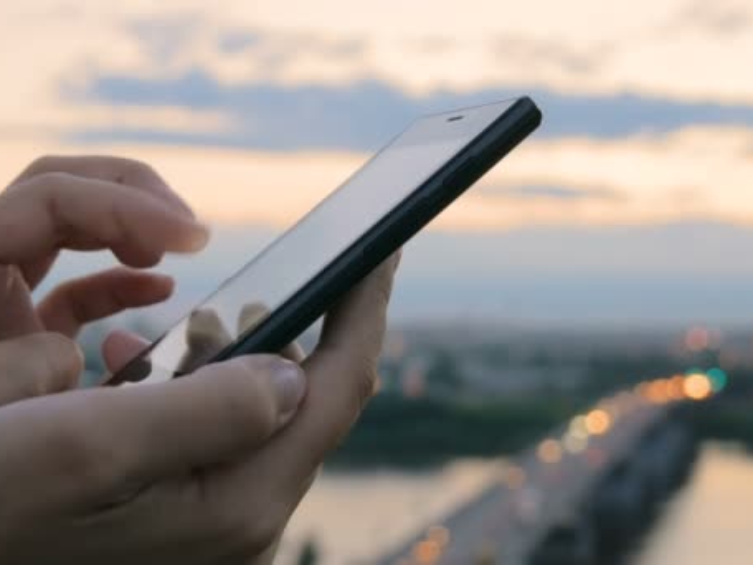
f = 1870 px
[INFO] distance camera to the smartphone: 0.471 metres
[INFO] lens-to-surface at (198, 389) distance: 0.404 metres
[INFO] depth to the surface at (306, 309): 0.451 metres
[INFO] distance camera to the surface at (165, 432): 0.400 metres
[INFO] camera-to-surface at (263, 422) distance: 0.413 metres
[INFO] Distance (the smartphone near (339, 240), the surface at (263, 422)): 0.074 metres
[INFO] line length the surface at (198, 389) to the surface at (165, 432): 0.012 metres
